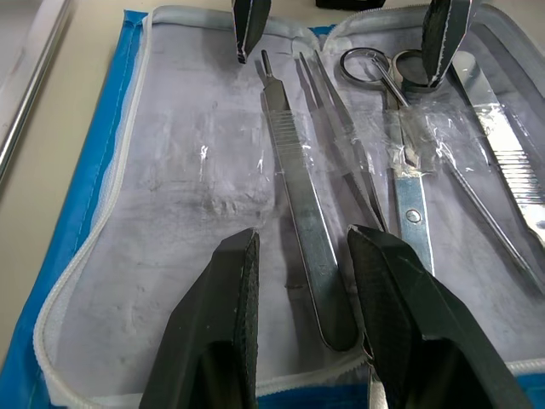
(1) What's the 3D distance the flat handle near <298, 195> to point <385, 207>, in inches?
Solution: It comes to 1.1 in.
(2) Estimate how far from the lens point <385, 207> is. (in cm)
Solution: The depth is 10.7 cm.
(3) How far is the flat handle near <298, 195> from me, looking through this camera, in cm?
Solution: Around 10.8 cm.
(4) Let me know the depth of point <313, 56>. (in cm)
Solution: Point <313, 56> sits about 14.6 cm away.
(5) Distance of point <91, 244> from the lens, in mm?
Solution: 95 mm.
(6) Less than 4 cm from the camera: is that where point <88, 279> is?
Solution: no
